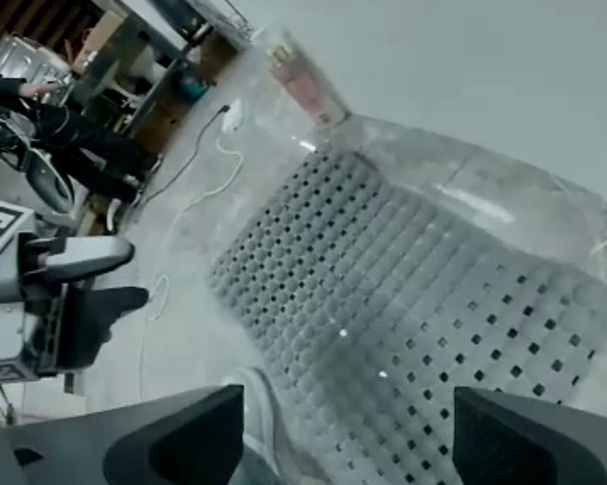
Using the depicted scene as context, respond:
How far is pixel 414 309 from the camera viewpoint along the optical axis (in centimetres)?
28.5

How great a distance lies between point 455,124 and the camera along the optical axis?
321mm

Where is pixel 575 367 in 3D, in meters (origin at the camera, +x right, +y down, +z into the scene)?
(0.257, 0.118, 0.146)

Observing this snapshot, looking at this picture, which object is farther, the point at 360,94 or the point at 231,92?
the point at 231,92

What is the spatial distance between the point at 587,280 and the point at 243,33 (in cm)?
247.5

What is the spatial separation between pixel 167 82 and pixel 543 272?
2.611 meters

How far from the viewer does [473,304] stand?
24.1cm

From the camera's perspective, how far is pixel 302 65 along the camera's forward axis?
460 millimetres

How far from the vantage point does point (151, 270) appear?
97.1cm

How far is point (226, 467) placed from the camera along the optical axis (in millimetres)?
64

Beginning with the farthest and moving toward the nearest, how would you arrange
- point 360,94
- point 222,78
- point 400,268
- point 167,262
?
1. point 222,78
2. point 167,262
3. point 360,94
4. point 400,268

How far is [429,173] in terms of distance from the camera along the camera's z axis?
1.160 ft

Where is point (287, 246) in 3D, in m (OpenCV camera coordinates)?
(-0.030, 0.008, 0.474)

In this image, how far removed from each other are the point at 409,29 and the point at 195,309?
687 mm

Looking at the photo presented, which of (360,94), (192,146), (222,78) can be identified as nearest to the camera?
(360,94)

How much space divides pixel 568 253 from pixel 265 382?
46.2cm

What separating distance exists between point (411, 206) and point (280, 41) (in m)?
0.390

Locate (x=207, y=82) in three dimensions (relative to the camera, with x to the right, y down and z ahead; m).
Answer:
(-0.846, -1.360, 2.011)

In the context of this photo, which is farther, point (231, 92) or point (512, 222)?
point (231, 92)

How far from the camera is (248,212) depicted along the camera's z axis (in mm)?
637

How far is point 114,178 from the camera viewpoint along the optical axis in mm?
1953

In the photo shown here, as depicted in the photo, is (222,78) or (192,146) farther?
(222,78)

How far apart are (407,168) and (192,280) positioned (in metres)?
0.607
